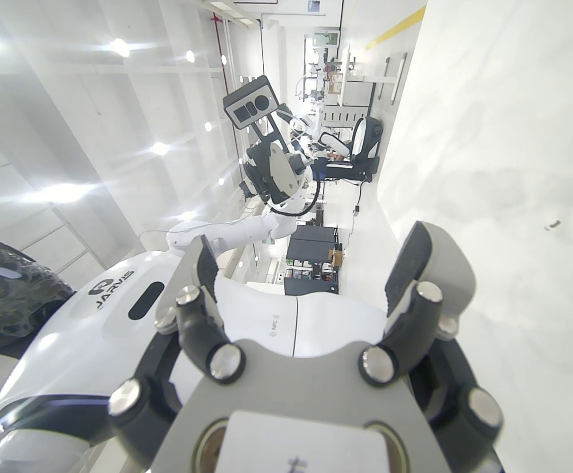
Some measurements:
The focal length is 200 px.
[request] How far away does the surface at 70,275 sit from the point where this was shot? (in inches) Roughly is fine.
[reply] Approximately 130 inches.
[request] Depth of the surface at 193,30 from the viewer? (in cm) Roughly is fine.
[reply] Approximately 505 centimetres.
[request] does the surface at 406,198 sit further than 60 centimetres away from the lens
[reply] No.
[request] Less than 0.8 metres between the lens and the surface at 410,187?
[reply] Yes.
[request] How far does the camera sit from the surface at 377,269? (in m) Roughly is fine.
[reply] Approximately 2.45 metres.
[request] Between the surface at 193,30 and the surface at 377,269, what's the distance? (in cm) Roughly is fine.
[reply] Approximately 705 centimetres.
